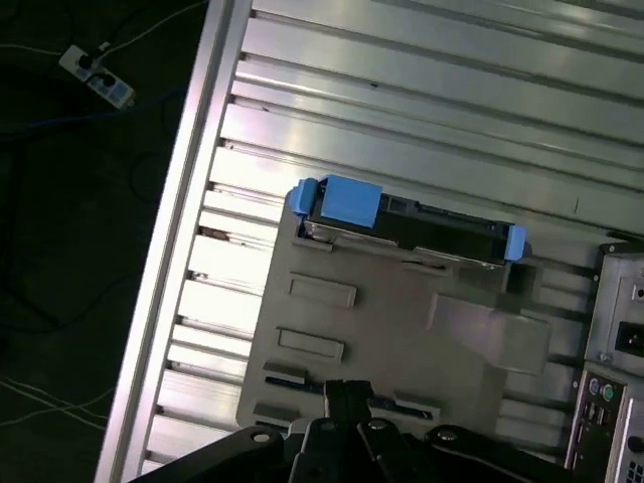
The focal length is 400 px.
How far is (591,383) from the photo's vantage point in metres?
0.33

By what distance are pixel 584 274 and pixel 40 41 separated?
59.02 inches

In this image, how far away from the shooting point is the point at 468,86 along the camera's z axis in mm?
353

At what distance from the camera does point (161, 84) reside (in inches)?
46.50

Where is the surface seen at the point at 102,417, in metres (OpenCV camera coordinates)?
(-0.640, 0.504, 1.164)

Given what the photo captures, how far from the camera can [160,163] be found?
3.849ft

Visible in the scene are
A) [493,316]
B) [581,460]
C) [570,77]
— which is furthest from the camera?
[570,77]

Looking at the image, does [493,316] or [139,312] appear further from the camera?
[139,312]

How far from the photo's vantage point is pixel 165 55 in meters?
1.19

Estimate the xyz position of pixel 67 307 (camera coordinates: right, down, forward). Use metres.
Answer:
(-0.738, 0.180, 1.160)

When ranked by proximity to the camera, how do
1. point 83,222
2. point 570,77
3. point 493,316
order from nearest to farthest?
point 493,316, point 570,77, point 83,222

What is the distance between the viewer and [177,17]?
3.902 ft

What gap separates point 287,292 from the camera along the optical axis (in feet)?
1.08

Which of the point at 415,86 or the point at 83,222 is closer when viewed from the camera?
the point at 415,86

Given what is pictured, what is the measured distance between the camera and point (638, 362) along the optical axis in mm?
309

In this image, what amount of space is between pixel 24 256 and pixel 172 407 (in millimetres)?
1100

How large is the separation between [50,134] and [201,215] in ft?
3.64

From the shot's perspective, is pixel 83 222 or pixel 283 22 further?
pixel 83 222

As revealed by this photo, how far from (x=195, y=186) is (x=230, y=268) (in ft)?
0.26

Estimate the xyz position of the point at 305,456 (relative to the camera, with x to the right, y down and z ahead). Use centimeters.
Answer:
(-0.3, 5.1, 9.6)

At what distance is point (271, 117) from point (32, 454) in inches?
53.39

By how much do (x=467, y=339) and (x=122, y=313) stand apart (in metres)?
1.14

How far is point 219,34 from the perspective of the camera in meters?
0.35
